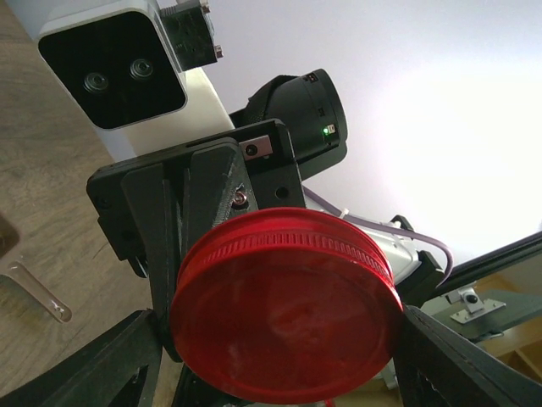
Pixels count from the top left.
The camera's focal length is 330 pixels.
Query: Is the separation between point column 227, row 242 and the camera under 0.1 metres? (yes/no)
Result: yes
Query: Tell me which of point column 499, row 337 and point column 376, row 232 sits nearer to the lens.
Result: point column 376, row 232
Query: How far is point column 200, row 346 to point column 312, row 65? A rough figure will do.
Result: 0.70 metres
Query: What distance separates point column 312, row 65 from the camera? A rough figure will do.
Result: 0.69 metres
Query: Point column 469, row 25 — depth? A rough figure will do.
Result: 0.67 metres
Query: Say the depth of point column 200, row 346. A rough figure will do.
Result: 0.09 metres
